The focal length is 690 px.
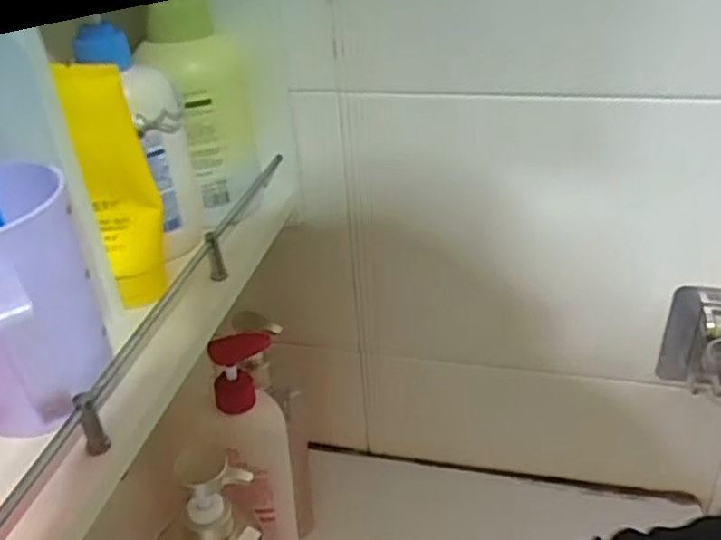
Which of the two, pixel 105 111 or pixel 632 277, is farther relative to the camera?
pixel 632 277

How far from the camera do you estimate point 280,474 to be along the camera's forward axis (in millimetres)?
561

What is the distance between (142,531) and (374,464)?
25.2cm

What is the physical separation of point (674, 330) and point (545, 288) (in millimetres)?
108

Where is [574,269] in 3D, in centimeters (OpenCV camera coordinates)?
(18.4, 0.0, 59.4)

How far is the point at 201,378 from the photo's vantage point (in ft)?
1.775

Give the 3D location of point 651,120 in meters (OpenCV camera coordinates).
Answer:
(0.208, -0.107, 0.493)

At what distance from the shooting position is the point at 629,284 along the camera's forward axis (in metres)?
0.592

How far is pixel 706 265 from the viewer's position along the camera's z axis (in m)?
0.583

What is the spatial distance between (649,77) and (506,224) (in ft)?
0.514

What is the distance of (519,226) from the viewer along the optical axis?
569 millimetres

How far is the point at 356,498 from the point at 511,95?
0.436 m

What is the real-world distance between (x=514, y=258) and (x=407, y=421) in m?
0.214

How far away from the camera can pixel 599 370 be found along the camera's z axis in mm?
622

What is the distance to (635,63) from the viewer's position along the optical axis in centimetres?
44.3

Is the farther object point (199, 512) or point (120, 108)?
point (199, 512)

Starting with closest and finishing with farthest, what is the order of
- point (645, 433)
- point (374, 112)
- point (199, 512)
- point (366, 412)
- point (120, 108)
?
point (120, 108)
point (199, 512)
point (374, 112)
point (645, 433)
point (366, 412)

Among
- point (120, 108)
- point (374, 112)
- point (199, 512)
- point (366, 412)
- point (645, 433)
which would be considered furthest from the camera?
point (366, 412)

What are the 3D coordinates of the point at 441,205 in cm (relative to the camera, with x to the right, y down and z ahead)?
(6.6, -5.3, 56.0)

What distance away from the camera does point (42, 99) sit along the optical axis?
35.5 cm

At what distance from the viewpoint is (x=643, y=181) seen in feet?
1.745

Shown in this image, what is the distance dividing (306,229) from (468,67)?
0.218 m

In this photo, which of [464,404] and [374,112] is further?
[464,404]
